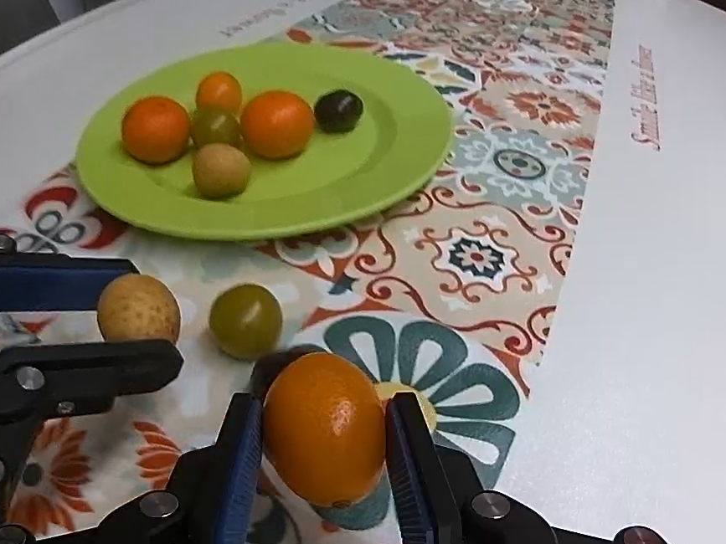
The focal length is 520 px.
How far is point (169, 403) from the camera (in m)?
0.178
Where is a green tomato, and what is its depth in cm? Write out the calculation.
Pixel: (245, 320)
Edge pixels: (245, 284), (245, 361)
Span in the image = 361 − 284 = 77 px
True span ≈ 2.8 cm
Depth = focal length × true span ÷ span in the image = 520 × 2.8 ÷ 77 = 18.9 cm
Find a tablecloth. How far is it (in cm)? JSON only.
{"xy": [693, 279], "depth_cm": 21.7}
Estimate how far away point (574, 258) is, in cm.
22.8
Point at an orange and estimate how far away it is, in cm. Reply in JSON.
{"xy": [326, 427], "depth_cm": 11.0}
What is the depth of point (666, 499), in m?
0.143
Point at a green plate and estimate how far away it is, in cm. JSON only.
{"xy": [400, 149], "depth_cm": 26.7}
